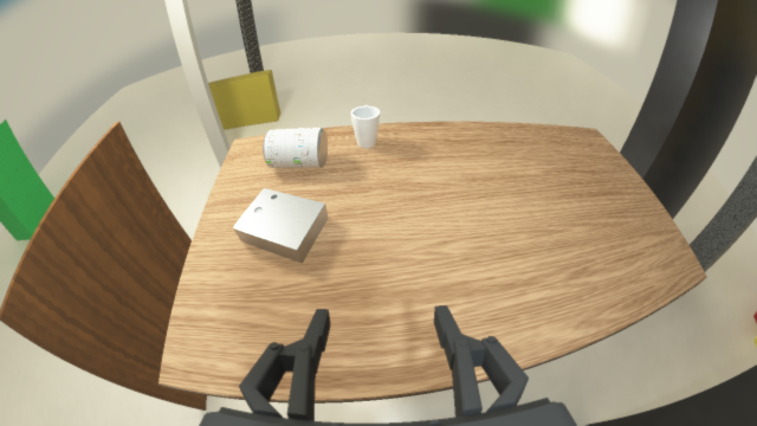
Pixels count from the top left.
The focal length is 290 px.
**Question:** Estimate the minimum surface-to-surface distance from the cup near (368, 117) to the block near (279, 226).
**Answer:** 7 inches

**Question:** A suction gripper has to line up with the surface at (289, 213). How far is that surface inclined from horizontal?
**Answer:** 0°

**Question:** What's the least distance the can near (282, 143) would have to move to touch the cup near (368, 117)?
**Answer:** 2 inches

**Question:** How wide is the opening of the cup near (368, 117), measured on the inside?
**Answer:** 2 inches

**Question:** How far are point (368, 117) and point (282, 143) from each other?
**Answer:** 7 inches

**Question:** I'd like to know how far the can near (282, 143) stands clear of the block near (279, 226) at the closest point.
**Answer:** 3 inches

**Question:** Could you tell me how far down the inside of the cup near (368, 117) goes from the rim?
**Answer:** 3 inches

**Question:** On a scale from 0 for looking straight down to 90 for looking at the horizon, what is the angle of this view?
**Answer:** 42°

